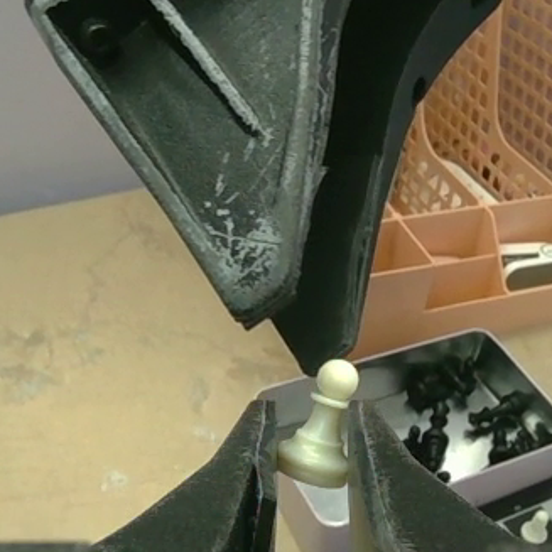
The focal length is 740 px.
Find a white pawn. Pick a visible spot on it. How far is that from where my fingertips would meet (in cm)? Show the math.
Where the fingertips would meet: at (312, 414), depth ≈ 15.0 cm
White pawn: at (321, 431), depth ≈ 14.3 cm
Forward = object depth − fingertip depth = 14.3 − 15.0 = -0.7 cm
Right of the fingertips ≈ 0.2 cm
Down from the fingertips ≈ 0.3 cm
Distance = √(forward² + right² + down²) = √((-0.7)² + 0.2² + 0.3²) = 0.8 cm
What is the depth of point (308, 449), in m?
0.14
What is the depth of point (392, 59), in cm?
17.9
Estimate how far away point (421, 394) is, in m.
0.54
